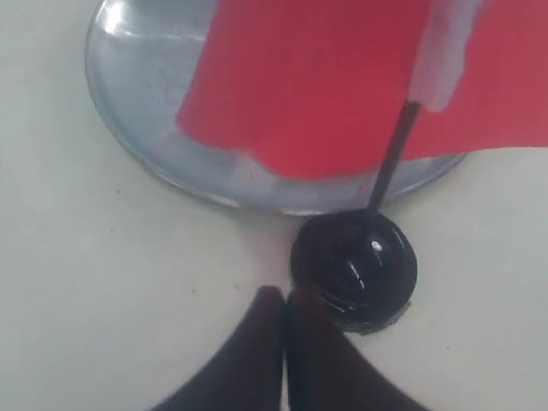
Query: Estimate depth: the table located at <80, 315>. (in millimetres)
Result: 267 millimetres
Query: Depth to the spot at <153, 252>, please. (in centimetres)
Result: 28.5 centimetres
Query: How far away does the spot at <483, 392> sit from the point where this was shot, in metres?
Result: 0.245 metres
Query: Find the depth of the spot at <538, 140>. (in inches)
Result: 8.3 inches
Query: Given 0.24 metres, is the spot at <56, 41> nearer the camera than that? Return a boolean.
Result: False
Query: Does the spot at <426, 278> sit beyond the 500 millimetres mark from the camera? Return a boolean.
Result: False
